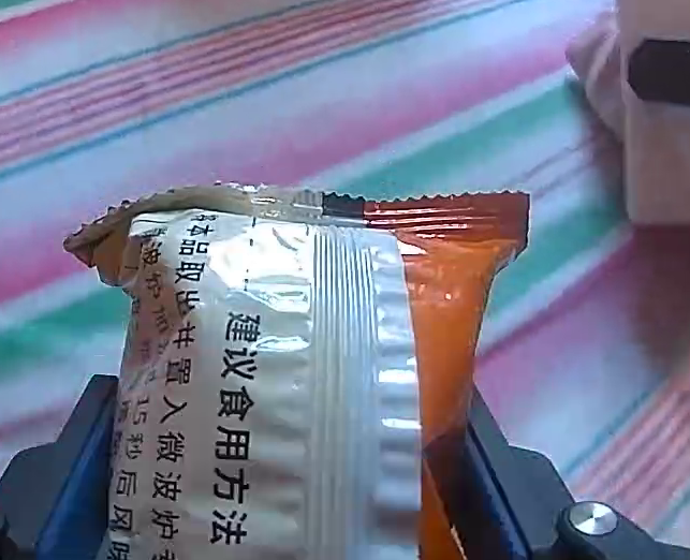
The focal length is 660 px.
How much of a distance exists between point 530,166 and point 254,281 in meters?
0.14

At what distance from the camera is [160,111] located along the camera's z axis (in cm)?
19.1

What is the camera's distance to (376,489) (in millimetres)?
85

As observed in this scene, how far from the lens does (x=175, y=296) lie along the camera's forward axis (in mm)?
100

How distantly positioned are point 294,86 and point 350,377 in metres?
0.14

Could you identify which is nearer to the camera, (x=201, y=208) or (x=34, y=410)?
(x=201, y=208)

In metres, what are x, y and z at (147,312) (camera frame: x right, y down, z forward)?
(-0.032, 0.006, 0.103)

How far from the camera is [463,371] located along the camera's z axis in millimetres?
110

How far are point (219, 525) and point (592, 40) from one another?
0.701 feet

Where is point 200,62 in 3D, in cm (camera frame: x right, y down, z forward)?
(-4.7, -7.1, 20.4)

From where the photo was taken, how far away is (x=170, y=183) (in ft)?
0.58

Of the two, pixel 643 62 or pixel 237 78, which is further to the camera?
pixel 237 78

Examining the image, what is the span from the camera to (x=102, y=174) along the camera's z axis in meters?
0.17

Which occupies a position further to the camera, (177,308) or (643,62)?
(643,62)

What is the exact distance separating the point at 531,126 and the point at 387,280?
0.15 m

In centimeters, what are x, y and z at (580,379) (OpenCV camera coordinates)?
(6.5, 2.8, 17.3)

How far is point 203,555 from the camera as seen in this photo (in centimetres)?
8.0

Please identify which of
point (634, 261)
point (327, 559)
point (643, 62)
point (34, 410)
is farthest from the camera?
point (634, 261)

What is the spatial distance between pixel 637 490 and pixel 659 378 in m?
0.04

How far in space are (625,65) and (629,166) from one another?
32mm

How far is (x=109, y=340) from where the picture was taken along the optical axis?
0.15 m

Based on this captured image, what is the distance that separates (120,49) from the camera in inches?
7.88

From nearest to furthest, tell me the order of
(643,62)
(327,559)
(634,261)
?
1. (327,559)
2. (643,62)
3. (634,261)
